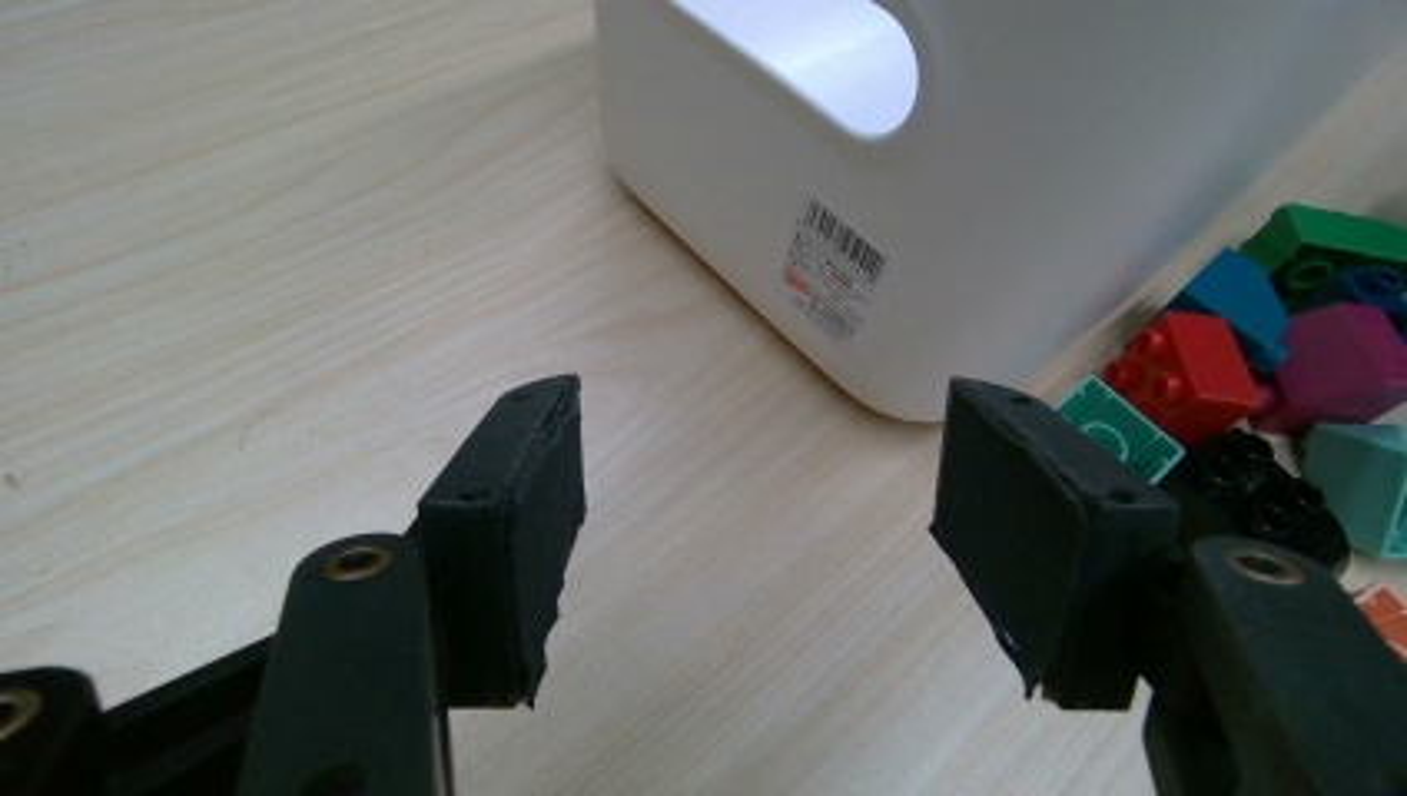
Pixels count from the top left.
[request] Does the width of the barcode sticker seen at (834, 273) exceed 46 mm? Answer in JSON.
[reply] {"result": false}
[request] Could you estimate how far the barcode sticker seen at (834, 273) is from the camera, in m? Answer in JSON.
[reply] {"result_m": 0.18}
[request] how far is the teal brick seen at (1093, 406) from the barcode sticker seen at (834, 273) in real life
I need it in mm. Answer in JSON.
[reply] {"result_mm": 89}
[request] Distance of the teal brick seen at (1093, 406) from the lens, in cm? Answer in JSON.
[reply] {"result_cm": 21}
